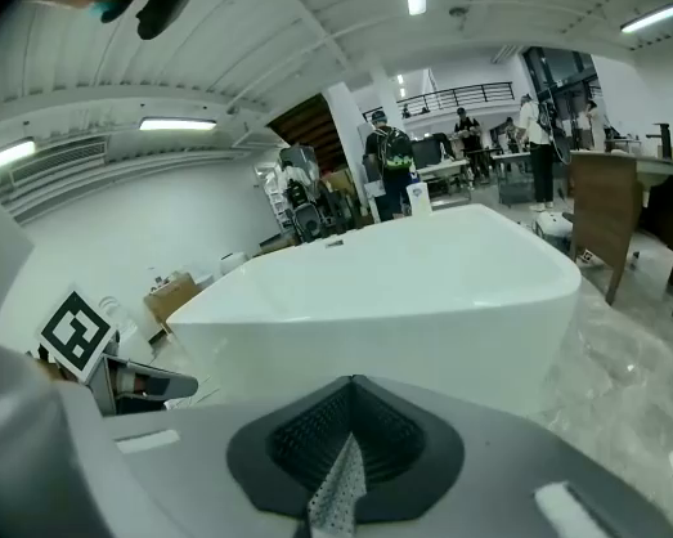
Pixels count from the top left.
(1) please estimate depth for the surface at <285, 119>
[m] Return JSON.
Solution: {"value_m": 3.59}
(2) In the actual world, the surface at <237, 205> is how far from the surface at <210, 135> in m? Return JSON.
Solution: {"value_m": 1.67}
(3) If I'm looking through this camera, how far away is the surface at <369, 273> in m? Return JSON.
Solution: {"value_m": 0.93}
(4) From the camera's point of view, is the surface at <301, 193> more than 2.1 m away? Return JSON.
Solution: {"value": true}
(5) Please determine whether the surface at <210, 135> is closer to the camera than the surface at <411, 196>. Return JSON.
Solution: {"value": false}
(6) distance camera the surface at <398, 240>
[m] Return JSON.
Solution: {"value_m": 0.86}
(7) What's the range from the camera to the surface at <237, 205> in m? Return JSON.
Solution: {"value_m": 4.43}
